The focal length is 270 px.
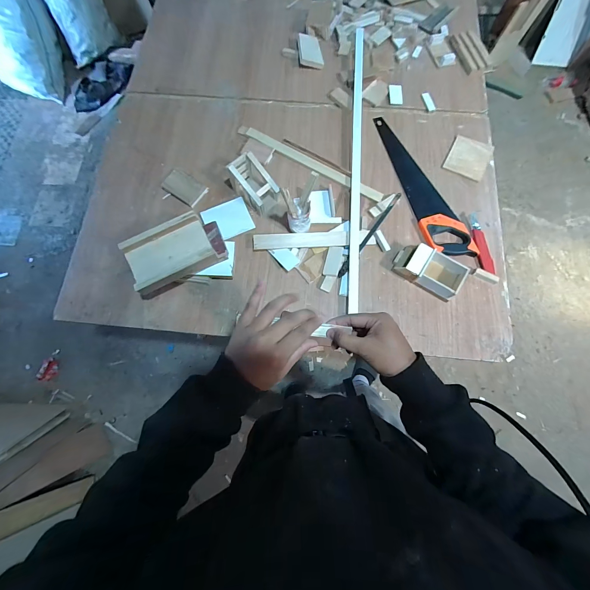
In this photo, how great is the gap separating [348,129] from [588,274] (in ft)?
5.445

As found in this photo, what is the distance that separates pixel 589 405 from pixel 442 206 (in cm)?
137.1

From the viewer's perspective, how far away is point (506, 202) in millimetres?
1685

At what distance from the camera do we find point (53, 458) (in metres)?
1.194

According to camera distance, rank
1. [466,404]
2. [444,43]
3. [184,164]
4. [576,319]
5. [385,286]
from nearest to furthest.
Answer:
[466,404]
[385,286]
[184,164]
[444,43]
[576,319]

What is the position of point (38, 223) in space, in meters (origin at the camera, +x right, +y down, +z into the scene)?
(-1.541, -0.430, 1.635)

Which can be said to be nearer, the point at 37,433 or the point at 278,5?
the point at 278,5

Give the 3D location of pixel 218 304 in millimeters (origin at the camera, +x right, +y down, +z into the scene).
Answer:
(-209, 27, 746)

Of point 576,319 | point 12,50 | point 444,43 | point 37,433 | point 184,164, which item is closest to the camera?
point 184,164

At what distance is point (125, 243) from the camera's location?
2.113 ft

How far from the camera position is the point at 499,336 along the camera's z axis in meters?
0.701

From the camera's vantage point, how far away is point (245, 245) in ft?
2.566

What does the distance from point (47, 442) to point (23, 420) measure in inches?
6.61

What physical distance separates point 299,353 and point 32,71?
8.694 ft

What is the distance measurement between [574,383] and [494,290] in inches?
45.09

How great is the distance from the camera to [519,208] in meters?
1.682

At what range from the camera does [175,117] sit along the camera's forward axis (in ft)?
2.980

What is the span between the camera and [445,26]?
1.004 metres

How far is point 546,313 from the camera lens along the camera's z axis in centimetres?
146.1

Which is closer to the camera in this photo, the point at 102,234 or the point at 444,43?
the point at 102,234

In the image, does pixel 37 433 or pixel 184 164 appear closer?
pixel 184 164

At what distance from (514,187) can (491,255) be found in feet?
4.613

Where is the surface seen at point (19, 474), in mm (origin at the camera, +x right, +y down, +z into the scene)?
(-1112, 723, 1099)
